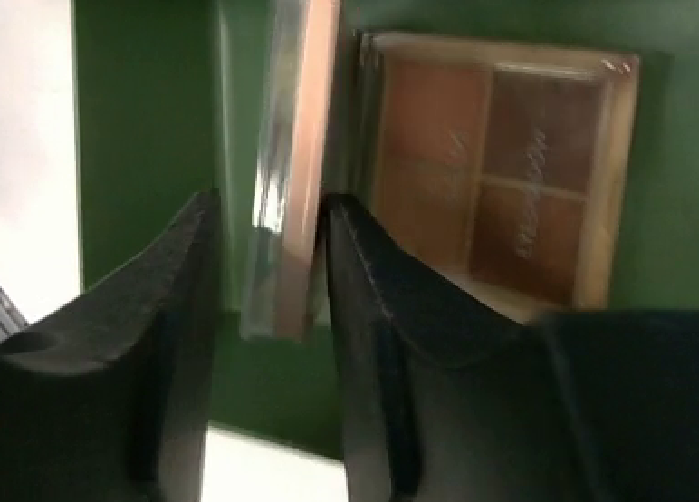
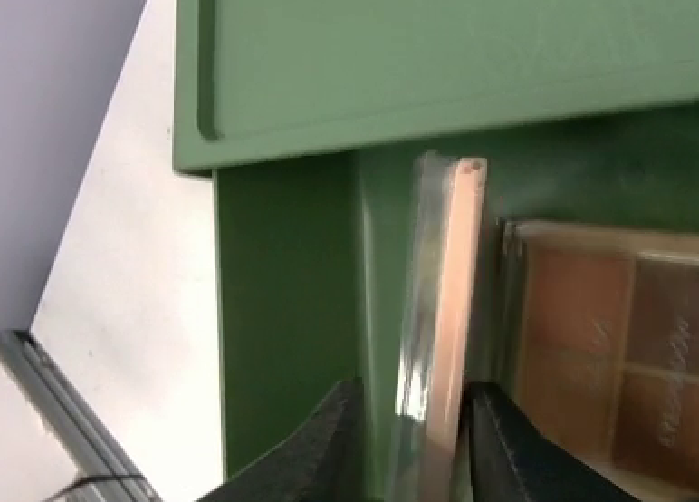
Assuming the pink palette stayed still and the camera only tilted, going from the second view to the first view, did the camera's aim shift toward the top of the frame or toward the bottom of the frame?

Toward the bottom of the frame

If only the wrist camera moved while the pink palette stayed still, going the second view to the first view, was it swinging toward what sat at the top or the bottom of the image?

The bottom

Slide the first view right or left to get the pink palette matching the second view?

Right

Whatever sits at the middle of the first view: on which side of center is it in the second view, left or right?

Right

